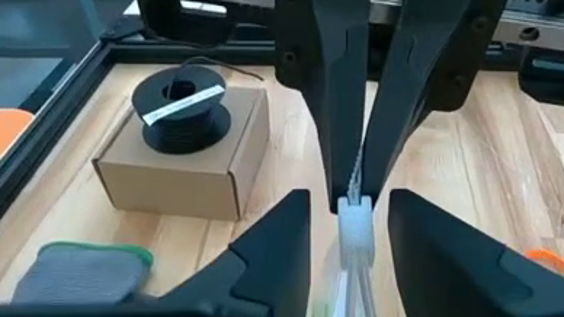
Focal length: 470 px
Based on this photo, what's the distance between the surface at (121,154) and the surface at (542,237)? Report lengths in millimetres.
309
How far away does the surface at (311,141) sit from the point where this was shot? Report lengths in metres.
0.422
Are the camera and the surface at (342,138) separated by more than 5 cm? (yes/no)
Yes.
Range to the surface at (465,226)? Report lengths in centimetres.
8.3
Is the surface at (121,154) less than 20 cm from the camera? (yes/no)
No.
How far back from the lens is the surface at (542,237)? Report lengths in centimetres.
32.7
